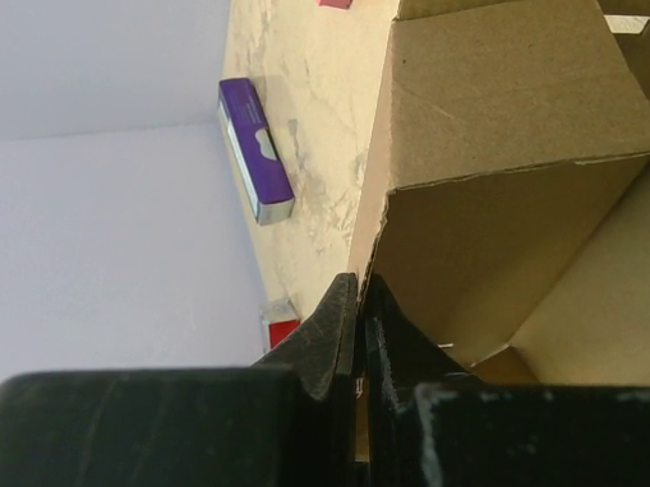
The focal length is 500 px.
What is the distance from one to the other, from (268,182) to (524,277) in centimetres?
41.5

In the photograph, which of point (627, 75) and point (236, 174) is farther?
point (236, 174)

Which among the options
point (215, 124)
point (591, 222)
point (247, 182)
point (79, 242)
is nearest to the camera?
point (591, 222)

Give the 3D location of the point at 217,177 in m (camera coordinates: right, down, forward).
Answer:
(-0.188, -0.117, 0.901)

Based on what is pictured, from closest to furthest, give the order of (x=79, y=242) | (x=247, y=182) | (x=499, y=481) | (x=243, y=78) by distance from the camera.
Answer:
1. (x=499, y=481)
2. (x=247, y=182)
3. (x=243, y=78)
4. (x=79, y=242)

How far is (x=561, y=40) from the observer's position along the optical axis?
9.8 centimetres

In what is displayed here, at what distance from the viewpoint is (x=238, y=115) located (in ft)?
2.005

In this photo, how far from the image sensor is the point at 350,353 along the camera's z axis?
89 mm

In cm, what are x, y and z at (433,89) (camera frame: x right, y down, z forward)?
(2.2, -3.1, 9.8)

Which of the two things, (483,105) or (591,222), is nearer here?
(483,105)

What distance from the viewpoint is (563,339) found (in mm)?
216

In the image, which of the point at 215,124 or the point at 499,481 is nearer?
the point at 499,481

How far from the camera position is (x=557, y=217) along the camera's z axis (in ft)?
0.529

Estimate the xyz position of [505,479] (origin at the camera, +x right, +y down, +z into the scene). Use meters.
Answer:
(0.011, 0.014, 0.029)

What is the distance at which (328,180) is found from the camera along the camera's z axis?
1.513ft

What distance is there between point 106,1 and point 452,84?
65.4 centimetres

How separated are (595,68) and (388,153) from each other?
0.044 meters

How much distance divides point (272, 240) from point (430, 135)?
62.1cm

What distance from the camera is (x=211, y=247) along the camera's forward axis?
0.856 m

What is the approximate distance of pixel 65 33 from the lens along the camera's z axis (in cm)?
65.1

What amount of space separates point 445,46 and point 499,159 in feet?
0.101

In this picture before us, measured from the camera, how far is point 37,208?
80.8cm
